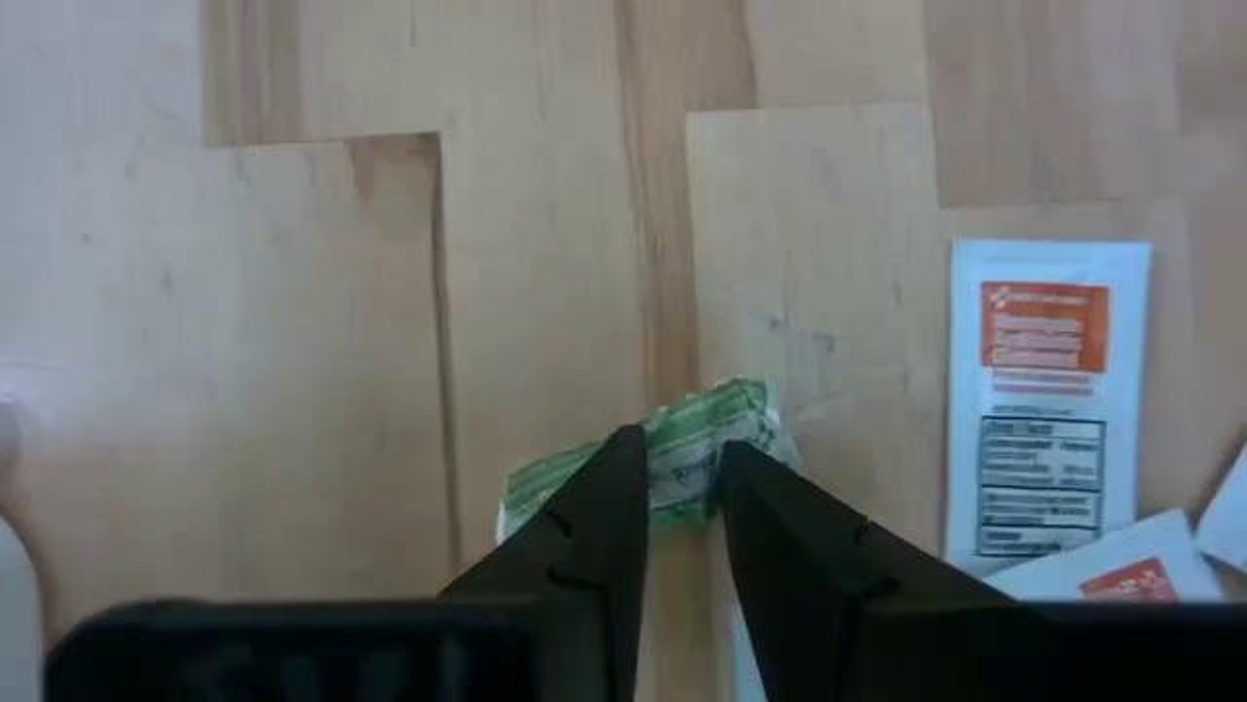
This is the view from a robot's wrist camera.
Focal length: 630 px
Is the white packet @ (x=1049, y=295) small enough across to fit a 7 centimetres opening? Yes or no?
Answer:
yes
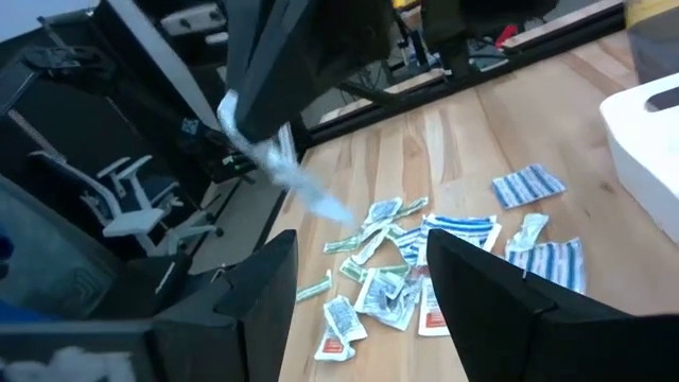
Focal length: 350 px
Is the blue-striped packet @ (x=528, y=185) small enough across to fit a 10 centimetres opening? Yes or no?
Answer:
yes
